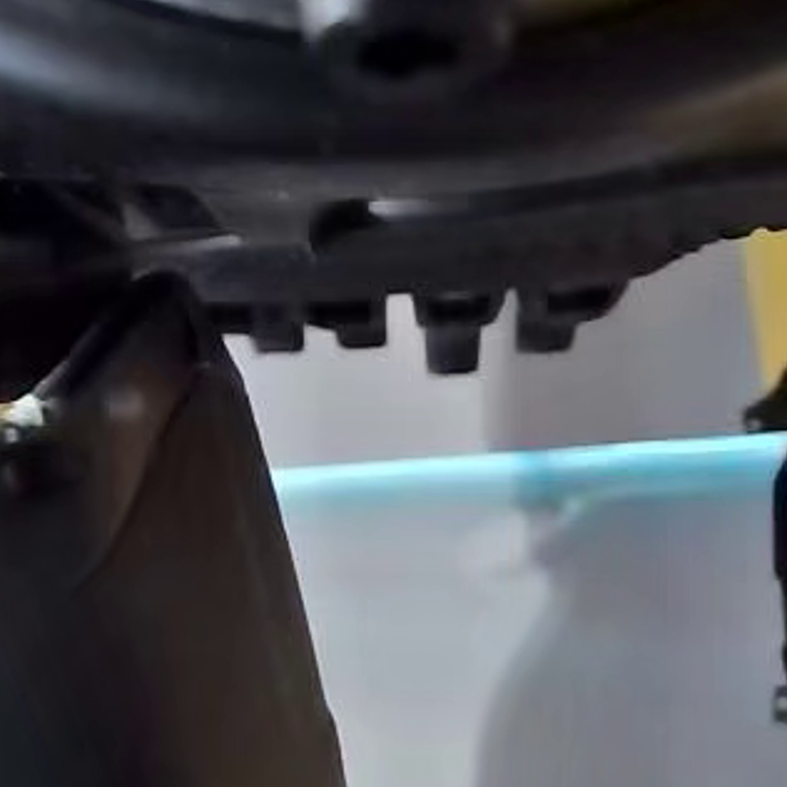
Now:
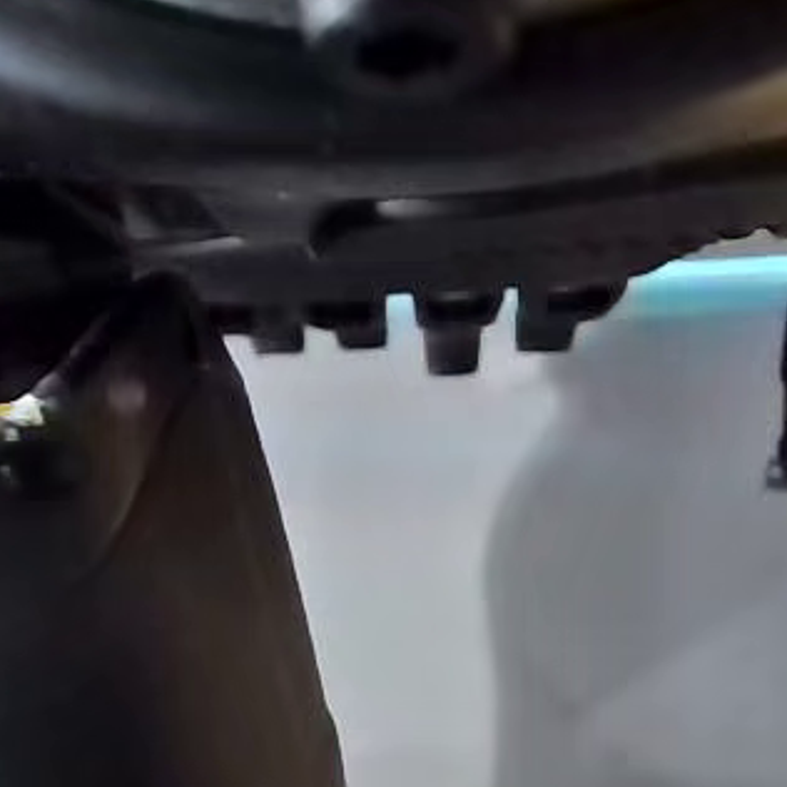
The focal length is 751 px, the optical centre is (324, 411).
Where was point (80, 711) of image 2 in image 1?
on the gripper
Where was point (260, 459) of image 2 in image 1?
on the gripper
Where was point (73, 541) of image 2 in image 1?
on the gripper
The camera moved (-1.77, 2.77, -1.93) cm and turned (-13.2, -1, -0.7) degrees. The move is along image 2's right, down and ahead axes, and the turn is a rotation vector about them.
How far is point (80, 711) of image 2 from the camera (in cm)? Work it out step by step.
In image 1: it moves with the camera, so can't triangulate
Estimated depth ≈ 5.8 cm
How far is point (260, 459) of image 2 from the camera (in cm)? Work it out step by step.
In image 1: it moves with the camera, so can't triangulate
Estimated depth ≈ 8.5 cm
